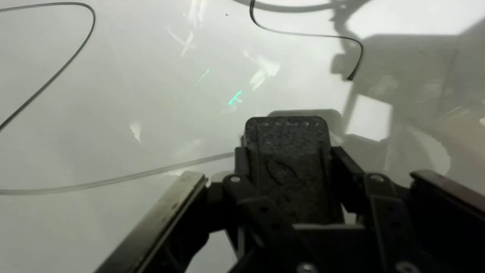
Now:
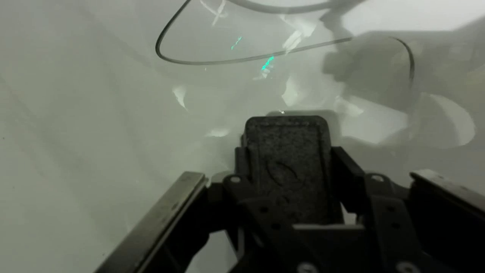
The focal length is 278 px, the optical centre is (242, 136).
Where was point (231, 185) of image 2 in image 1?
on the gripper
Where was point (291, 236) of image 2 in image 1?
on the gripper
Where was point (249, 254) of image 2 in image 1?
on the gripper
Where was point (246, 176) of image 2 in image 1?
on the gripper
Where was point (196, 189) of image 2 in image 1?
on the gripper
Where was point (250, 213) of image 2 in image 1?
on the gripper
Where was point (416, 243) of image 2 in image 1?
on the gripper
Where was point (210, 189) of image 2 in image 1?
on the gripper
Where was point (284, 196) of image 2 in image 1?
moved
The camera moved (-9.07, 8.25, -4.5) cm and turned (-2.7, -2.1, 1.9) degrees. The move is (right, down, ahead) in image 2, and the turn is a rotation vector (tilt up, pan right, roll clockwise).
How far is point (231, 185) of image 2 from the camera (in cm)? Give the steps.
Match in image 1: it moves with the camera, so can't triangulate
Depth by eye ≈ 11.8 cm
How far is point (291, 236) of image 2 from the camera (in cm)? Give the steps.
Match in image 1: it moves with the camera, so can't triangulate
Depth by eye ≈ 8.2 cm
